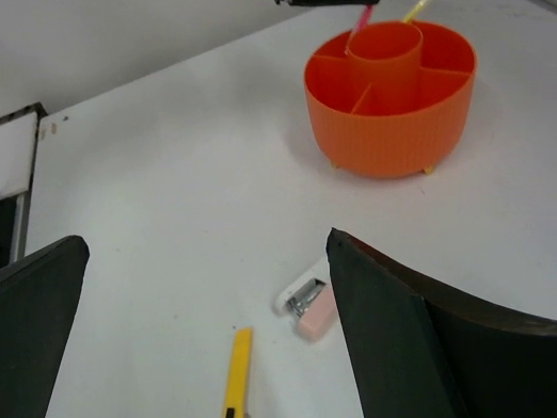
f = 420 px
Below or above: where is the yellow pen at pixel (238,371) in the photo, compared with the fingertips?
below

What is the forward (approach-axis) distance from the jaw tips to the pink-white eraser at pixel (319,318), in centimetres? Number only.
4.9

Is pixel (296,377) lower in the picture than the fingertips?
yep

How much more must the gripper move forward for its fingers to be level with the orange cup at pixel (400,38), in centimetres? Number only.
26.6

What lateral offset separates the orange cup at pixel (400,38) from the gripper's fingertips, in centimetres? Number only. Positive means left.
-17.0

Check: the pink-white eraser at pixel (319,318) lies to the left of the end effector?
nope

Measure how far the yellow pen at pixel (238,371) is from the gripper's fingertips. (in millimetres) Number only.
220

